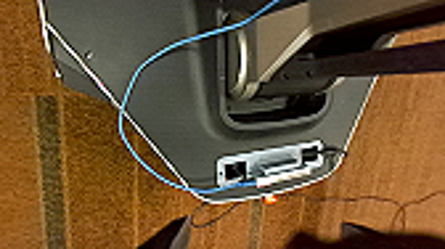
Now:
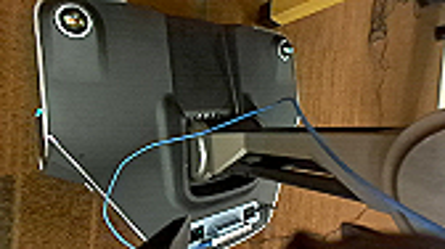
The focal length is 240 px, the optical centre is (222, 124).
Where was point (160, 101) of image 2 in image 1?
out of view
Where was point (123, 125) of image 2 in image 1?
[139, 17]
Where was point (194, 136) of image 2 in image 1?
[233, 27]
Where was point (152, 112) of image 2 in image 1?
[178, 2]
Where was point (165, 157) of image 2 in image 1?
[195, 68]
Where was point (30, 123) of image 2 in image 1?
hidden
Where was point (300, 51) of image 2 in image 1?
out of view
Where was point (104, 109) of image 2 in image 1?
out of view
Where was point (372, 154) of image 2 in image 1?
out of view
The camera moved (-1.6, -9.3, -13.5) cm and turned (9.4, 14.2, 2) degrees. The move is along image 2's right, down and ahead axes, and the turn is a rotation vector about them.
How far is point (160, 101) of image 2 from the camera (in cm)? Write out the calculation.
In image 1: out of view, so can't triangulate
Depth by eye ~ 48.9 cm
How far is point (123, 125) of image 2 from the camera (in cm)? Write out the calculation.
In image 1: (139, 17)
Lens distortion: small
With the camera's turn undone = (139, 17) rotated by (-9.4, -14.2, -2) degrees = (69, 55)
Parallax in y = 55 - 125 = -70 px
Pixels from centre = 55 - 124 = -69 px
Depth = (focal length * move down - pixels from centre * move ahead) / parallax = (240 * (-9.3) - (-69) * (-13.5)) / (-70) = (-2232 - 931.5) / (-70) = -3163.5 / (-70) = 45.2 cm
